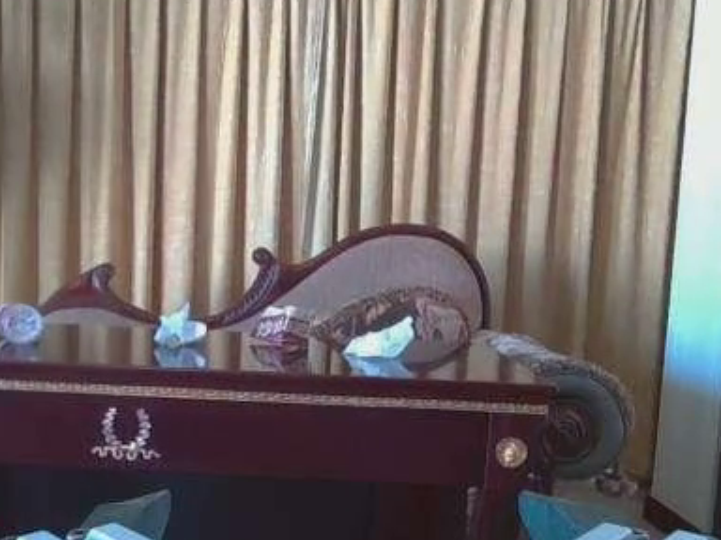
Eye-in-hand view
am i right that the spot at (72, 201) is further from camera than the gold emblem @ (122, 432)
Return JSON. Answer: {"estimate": true}
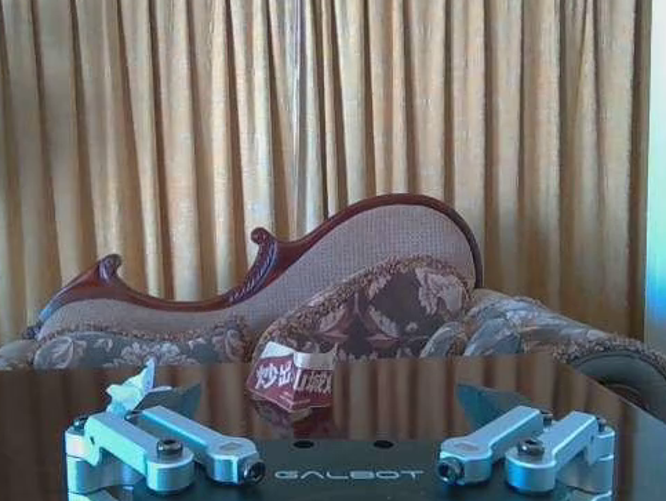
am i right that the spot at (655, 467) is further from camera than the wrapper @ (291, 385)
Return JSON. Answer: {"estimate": false}
